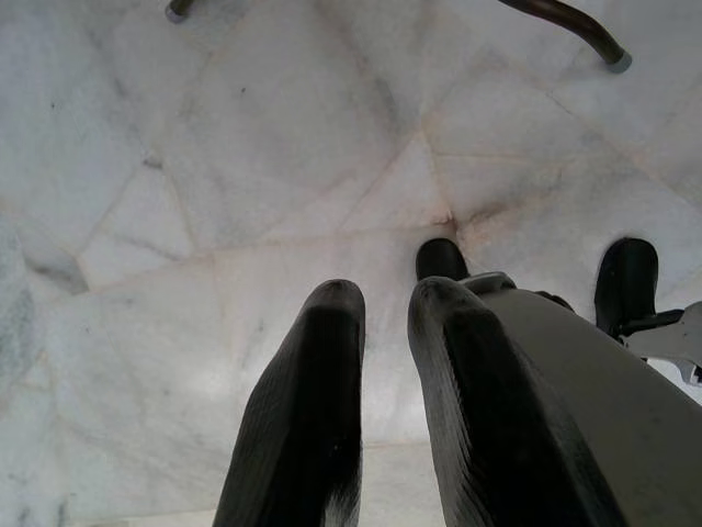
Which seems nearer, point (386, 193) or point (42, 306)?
point (386, 193)

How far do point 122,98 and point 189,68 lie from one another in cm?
12.2

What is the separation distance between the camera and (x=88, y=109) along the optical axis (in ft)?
2.352

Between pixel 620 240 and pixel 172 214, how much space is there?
0.673 metres

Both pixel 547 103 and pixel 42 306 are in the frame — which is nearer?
pixel 547 103

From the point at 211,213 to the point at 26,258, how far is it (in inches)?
13.42

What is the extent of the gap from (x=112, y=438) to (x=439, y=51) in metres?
0.817

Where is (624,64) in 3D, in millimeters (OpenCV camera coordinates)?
(378, -275, 618)

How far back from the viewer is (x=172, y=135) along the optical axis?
70.0cm

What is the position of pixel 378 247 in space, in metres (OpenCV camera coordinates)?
(0.037, -0.021, 0.669)

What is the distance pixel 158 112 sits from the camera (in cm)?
70.0

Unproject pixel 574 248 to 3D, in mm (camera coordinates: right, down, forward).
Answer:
(316, -18, 637)

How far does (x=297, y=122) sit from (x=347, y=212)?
0.155 m

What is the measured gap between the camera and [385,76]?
0.656 metres

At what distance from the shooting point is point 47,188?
736 mm

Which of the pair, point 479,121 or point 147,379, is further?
point 147,379

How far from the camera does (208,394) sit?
2.373ft

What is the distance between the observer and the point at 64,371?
756mm

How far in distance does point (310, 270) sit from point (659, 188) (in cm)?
51.3

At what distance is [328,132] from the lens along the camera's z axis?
669 mm

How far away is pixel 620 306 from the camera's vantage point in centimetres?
60.0
